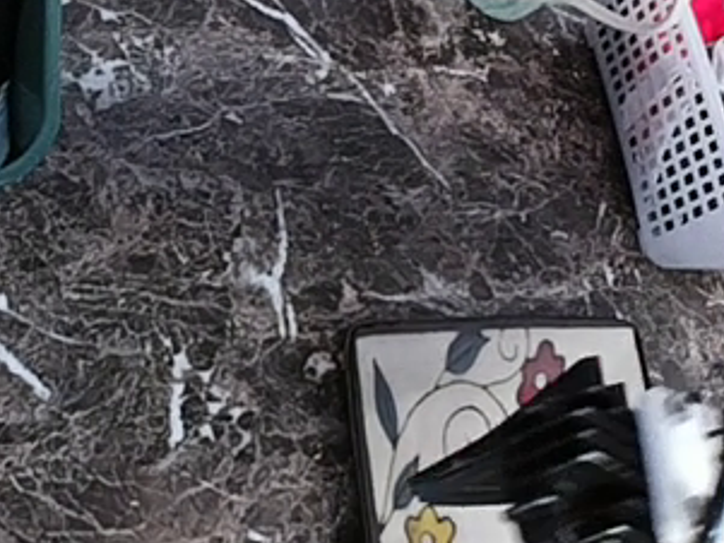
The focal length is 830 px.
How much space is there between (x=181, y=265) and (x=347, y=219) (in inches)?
3.61

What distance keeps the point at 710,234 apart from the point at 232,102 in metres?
0.286

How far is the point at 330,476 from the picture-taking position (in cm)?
35.6

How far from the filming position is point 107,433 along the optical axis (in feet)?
1.001

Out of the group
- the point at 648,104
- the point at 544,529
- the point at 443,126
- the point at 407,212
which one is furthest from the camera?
the point at 648,104

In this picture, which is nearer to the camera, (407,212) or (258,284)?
(258,284)

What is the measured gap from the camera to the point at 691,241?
48.1 centimetres

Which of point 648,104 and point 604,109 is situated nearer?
point 648,104

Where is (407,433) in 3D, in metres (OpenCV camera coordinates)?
(0.021, 0.074, 0.372)

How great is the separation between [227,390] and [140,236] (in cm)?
7.4

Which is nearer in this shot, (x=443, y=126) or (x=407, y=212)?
(x=407, y=212)

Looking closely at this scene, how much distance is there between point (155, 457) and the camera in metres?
0.314

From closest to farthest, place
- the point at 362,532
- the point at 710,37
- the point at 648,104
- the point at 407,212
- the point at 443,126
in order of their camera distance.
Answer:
the point at 362,532, the point at 407,212, the point at 443,126, the point at 648,104, the point at 710,37

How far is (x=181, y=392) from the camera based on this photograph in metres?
0.328

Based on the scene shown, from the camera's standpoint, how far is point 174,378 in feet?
1.075

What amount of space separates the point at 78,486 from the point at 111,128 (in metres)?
0.152

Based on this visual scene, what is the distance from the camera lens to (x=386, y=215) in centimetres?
41.4

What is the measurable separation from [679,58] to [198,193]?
0.996 ft

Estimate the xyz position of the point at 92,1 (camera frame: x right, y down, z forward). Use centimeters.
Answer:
(-12.3, -12.6, 35.3)

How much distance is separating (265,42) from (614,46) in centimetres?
25.6

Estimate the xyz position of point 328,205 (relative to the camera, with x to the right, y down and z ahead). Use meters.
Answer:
(-0.016, -0.032, 0.396)

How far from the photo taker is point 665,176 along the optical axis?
494mm

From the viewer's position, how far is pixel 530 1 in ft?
1.601
